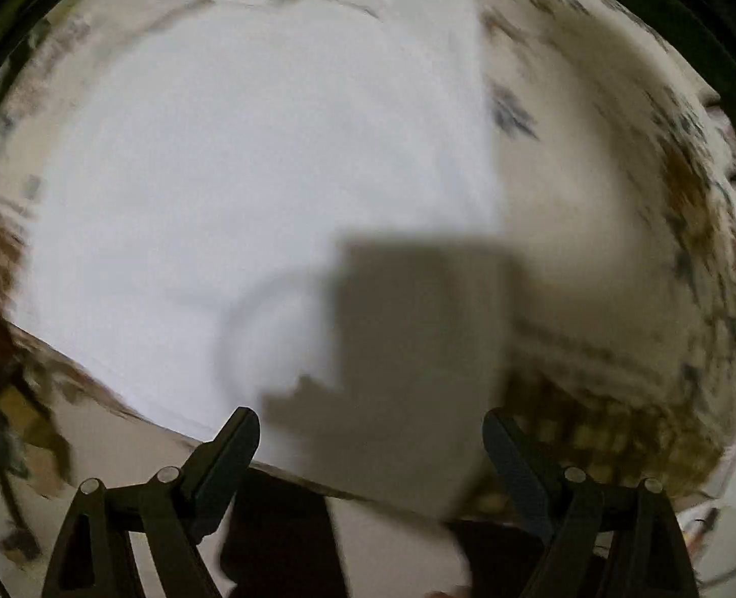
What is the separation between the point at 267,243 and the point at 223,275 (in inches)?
1.17

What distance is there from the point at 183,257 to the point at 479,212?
168 mm

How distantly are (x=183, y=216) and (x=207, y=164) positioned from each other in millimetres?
34

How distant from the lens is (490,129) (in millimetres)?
162

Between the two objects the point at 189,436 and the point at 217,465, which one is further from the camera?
the point at 189,436

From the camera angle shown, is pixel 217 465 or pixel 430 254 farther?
pixel 430 254

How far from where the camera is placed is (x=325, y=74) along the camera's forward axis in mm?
160

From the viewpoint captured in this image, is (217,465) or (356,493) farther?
(356,493)

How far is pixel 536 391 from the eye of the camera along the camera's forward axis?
0.154m

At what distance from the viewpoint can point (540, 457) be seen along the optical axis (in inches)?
2.83

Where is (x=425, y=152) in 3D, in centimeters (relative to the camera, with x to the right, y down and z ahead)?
(3.2, -8.3, 15.8)

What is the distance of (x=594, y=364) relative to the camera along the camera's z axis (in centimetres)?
15.6

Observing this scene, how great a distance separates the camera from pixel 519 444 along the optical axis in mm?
79

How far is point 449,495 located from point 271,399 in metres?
0.118

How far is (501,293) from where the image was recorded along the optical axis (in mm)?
158

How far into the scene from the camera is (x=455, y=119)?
161mm

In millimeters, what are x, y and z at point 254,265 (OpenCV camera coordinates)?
(-59, -18, 154)

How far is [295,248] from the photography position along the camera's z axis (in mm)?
154

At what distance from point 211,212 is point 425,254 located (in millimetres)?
120

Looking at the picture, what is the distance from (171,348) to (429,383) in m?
0.147

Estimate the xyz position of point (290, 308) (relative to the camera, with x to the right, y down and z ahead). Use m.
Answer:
(-0.039, 0.004, 0.154)
